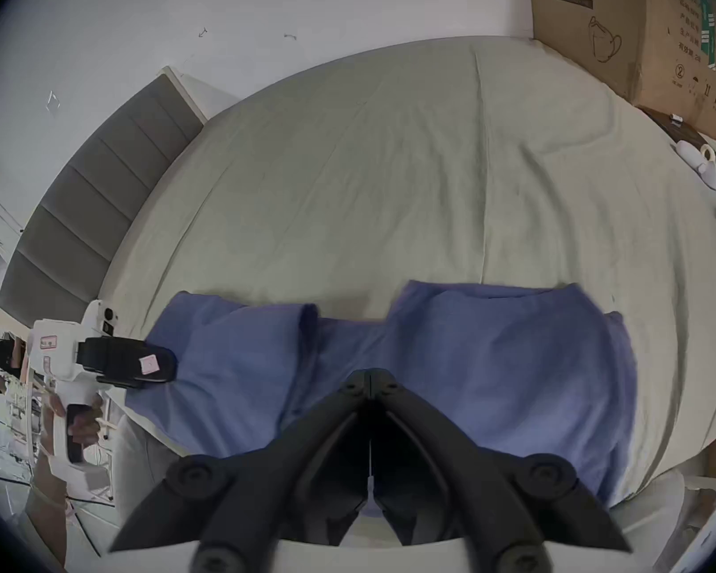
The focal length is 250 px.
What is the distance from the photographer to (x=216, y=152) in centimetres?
55.2

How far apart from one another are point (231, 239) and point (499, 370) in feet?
1.16

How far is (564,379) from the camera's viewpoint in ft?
0.40

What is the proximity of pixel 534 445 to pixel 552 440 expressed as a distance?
0.045 ft

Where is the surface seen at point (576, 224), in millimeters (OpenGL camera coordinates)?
(211, 56, -178)

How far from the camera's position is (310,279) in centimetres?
25.1

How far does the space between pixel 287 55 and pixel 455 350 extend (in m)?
1.14

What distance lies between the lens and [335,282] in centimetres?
23.9

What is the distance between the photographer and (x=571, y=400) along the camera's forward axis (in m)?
0.12

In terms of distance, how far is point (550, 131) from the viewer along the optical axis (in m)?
0.23

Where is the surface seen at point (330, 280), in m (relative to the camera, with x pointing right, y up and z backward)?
(-0.026, 0.005, -0.242)

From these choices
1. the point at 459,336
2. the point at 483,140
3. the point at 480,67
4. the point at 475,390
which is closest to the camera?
the point at 475,390

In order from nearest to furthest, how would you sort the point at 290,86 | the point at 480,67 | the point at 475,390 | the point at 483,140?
the point at 475,390 < the point at 483,140 < the point at 480,67 < the point at 290,86

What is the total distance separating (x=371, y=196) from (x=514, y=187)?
6.30 inches

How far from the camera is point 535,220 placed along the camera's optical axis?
7.69 inches

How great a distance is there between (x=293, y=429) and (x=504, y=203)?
0.25 m

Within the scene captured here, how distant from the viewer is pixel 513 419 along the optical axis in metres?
0.13

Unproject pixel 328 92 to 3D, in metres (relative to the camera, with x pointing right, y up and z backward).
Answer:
(-0.078, 0.474, -0.494)

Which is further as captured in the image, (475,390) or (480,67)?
(480,67)

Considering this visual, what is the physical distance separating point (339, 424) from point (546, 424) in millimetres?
141

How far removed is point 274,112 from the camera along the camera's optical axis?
21.34 inches

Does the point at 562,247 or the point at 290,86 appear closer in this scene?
the point at 562,247

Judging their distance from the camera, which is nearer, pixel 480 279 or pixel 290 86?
pixel 480 279
